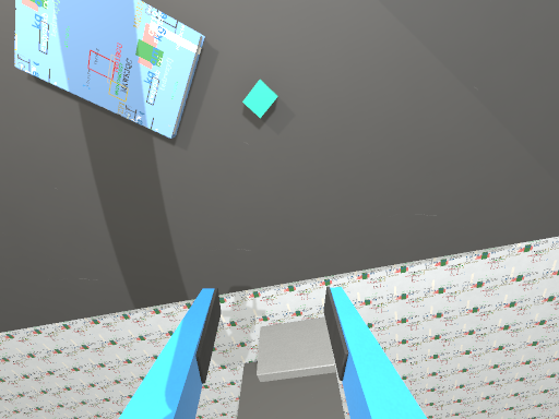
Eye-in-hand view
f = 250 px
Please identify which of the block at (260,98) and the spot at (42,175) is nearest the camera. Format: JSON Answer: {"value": "block at (260,98)"}
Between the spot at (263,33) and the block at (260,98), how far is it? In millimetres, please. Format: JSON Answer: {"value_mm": 68}
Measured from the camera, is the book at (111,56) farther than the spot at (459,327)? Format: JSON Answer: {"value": false}
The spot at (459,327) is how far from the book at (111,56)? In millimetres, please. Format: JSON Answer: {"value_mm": 2082}
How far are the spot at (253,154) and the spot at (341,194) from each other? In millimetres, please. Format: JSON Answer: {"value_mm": 138}
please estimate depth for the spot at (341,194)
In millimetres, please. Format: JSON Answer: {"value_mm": 362}
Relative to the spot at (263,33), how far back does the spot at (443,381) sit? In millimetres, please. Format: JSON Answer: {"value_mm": 1578}
